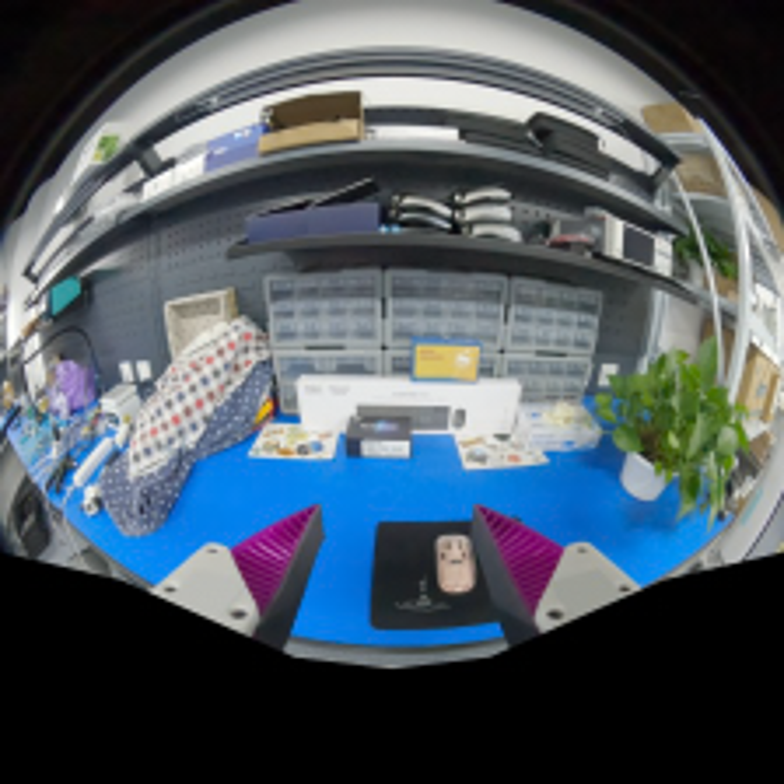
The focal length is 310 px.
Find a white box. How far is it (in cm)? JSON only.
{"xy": [323, 400], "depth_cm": 72.4}
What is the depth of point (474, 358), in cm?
67.1
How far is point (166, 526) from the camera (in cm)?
42.8
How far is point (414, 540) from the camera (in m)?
0.464
